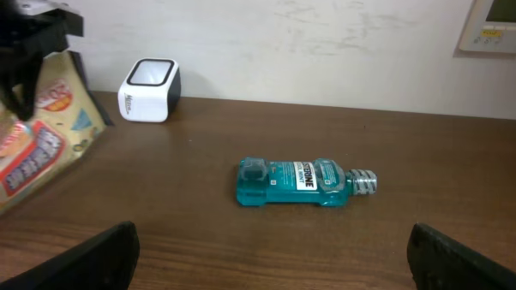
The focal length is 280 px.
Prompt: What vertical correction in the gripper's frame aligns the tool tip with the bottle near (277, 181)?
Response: down by 11.7 centimetres

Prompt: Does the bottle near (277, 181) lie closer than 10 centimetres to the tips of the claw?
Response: no

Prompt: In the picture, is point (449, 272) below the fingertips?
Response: yes

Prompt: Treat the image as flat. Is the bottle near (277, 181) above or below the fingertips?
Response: above

